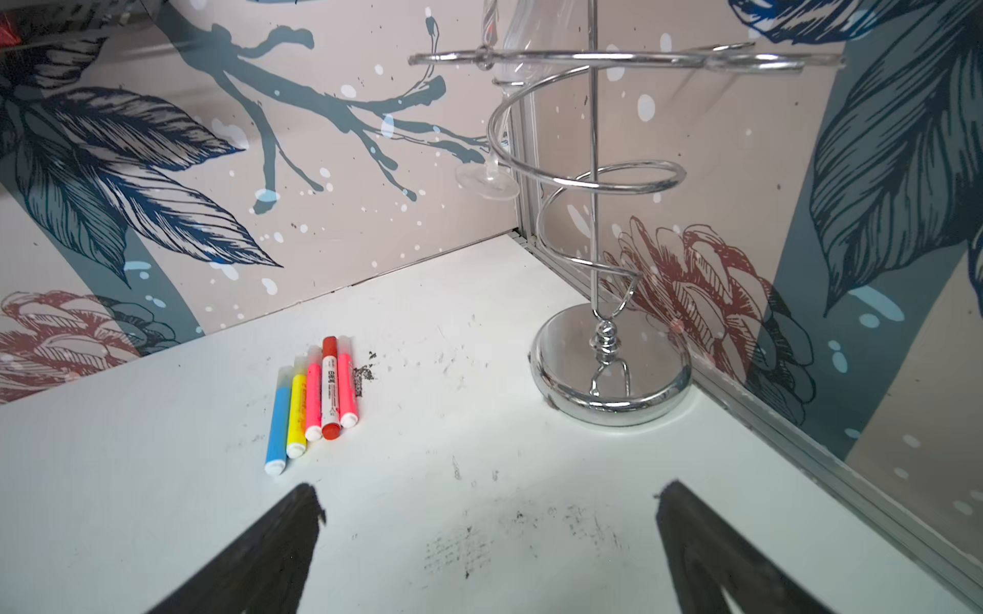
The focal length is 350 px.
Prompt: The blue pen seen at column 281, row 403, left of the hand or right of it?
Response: Left.

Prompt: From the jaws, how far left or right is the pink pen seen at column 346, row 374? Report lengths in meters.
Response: 0.152 meters left.

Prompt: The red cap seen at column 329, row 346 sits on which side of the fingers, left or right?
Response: Left.

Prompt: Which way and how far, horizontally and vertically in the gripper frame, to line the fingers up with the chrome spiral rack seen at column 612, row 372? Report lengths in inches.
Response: 4.4 inches right; 4.1 inches down.

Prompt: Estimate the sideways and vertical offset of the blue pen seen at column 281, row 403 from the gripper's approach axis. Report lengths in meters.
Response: 0.209 meters left; 0.158 meters down.

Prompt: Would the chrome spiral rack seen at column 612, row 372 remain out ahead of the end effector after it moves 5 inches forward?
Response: Yes.

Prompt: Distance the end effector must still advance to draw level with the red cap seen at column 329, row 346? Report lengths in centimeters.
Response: Roughly 28.7 centimeters.

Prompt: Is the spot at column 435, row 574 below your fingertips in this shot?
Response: Yes.

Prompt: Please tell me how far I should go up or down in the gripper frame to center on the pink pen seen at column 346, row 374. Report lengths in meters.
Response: 0.146 meters down.

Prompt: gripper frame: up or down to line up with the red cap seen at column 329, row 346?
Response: Down.

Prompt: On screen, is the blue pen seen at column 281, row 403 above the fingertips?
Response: Yes.

